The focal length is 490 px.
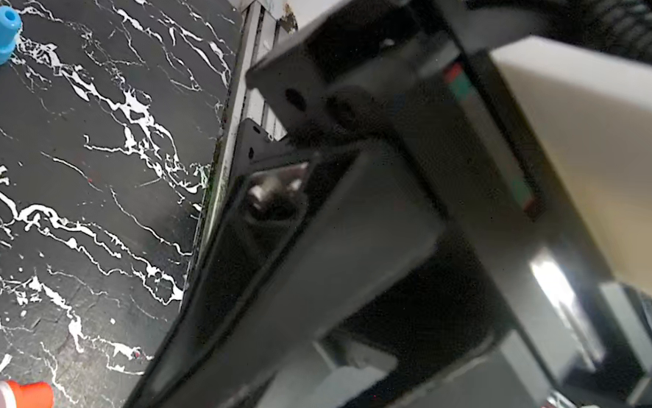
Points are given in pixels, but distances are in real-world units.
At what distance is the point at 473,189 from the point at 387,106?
0.023 meters

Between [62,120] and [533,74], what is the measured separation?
341mm

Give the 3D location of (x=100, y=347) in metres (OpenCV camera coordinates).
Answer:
(-0.153, 0.092, 0.308)

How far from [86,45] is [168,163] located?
0.391 ft

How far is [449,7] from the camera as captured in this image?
0.348 feet

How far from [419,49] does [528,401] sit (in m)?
0.068

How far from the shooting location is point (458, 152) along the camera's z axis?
0.344ft

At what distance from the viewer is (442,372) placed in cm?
10.6

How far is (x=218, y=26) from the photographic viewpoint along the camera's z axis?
22.24 inches

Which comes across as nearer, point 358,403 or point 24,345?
point 358,403

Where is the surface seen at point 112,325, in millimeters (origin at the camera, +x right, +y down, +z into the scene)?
(-150, 81, 322)

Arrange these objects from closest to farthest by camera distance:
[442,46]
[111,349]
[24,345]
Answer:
[442,46] → [24,345] → [111,349]

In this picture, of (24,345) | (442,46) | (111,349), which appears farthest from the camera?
(111,349)

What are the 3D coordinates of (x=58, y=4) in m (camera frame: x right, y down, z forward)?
(-0.229, -0.162, 0.381)

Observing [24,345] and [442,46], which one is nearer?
[442,46]

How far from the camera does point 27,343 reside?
0.268 m

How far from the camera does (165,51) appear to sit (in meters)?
0.474

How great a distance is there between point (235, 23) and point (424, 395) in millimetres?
562

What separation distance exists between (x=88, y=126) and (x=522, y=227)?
0.344 meters

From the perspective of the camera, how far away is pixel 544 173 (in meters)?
0.117

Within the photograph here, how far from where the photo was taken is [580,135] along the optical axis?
0.103 meters

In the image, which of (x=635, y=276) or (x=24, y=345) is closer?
(x=635, y=276)

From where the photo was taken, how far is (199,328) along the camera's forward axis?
4.56 inches
